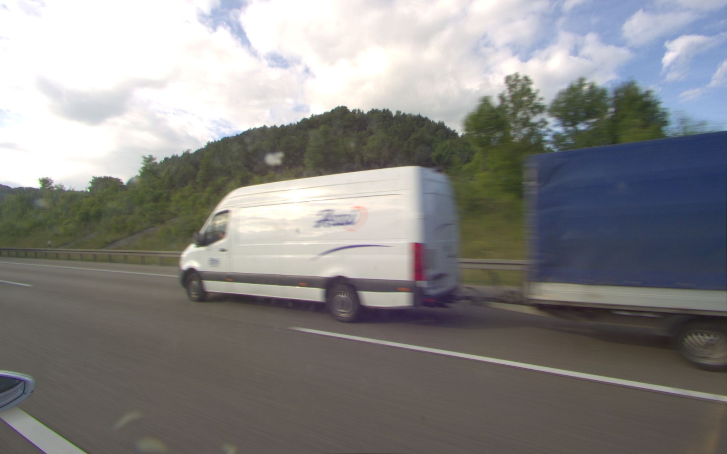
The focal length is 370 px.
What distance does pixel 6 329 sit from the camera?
242 inches

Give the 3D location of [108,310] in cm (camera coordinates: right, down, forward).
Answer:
(-533, 153, 775)

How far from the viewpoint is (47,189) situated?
68.9 metres

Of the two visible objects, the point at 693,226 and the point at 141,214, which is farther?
the point at 141,214

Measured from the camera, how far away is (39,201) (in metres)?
59.8

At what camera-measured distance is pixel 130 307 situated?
796cm

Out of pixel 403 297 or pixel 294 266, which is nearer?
pixel 403 297

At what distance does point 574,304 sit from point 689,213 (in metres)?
1.83

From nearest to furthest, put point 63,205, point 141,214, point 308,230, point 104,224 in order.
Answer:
point 308,230
point 141,214
point 104,224
point 63,205

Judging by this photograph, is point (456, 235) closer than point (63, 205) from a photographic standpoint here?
Yes

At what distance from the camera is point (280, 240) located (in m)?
7.30

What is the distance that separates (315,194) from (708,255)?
18.2 ft

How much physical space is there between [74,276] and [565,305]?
16684mm

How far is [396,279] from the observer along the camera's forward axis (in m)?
5.90

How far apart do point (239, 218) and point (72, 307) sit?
13.3ft

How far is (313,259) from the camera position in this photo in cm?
683

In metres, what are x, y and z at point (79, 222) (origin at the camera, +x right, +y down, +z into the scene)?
(-32.94, -1.31, 43.04)

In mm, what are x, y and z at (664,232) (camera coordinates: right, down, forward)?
(3383, -18, 4187)

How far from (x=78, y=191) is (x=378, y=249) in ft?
235

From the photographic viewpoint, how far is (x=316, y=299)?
682cm

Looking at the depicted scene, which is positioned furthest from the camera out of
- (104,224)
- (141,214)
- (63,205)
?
(63,205)

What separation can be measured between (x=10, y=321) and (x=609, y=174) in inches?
388

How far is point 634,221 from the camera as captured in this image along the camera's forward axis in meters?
4.33
